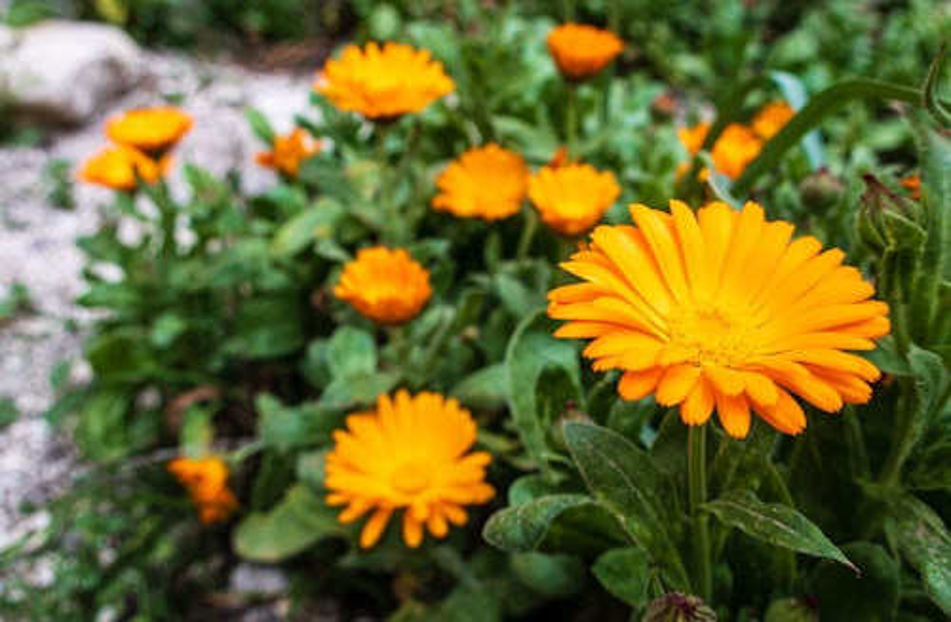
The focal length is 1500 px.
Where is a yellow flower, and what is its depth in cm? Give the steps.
Position in the image: (723, 314)
Edge pixels: (552, 291), (872, 349)
Size in the image = √((872 - 552)² + (349 - 291)²) = 325 px
Actual size ≈ 5.8 cm
Depth = focal length · actual size / size in the image = 1500 · 5.8 / 325 = 26.8 cm
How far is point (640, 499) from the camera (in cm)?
30.0
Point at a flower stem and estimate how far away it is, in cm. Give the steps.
Position in the image: (695, 508)
Edge pixels: (695, 427), (704, 602)
Size in the image = √((704 - 695)² + (602 - 427)²) = 175 px
Actual size ≈ 3.4 cm
Depth = focal length · actual size / size in the image = 1500 · 3.4 / 175 = 29.1 cm
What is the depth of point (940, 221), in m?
0.31
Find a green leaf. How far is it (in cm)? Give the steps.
Position in the image: (632, 493)
Edge pixels: (581, 423), (689, 588)
Size in the image = √((689 - 581)² + (588 - 423)²) = 197 px
Actual size ≈ 4.0 cm
Depth = focal length · actual size / size in the image = 1500 · 4.0 / 197 = 30.5 cm
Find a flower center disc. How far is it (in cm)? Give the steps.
Position in the image: (712, 333)
Edge pixels: (668, 320), (752, 345)
Size in the image = √((752 - 668)² + (345 - 320)²) = 88 px
Actual size ≈ 1.6 cm
Depth = focal length · actual size / size in the image = 1500 · 1.6 / 88 = 27.3 cm
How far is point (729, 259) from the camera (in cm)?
28.0
